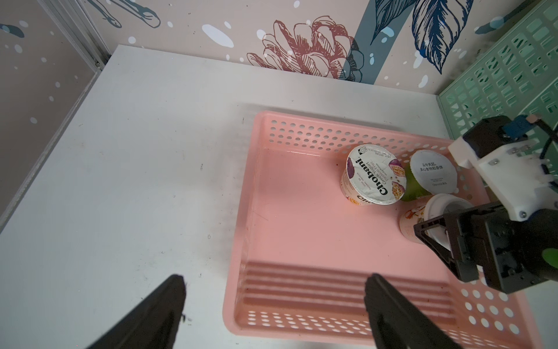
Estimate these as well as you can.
Q: What's the depth of point (62, 116) in this frame in mm? Use a full sentence.
A: Relative to the camera, point (62, 116) sits at a depth of 393 mm.
Q: Give me the depth of point (177, 16). Measure in mm. Use a full sentence.
A: Relative to the camera, point (177, 16) sits at a depth of 384 mm.
Q: distance camera point (274, 115)
Measure in mm. Use a full sentence.
A: The estimated depth of point (274, 115) from the camera is 292 mm.
